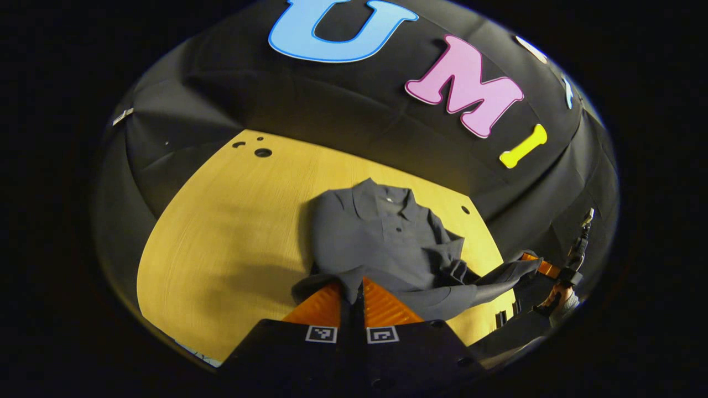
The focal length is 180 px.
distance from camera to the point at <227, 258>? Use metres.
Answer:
Roughly 0.240 m from the viewpoint.
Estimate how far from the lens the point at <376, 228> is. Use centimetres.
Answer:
Somewhere near 37.7 cm.
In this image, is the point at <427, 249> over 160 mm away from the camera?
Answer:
yes
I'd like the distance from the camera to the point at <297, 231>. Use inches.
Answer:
It's roughly 13.5 in from the lens.
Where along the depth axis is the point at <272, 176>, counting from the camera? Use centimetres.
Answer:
42.5 cm or so.
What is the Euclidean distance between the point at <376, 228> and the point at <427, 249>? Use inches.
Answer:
I get 5.7 in.
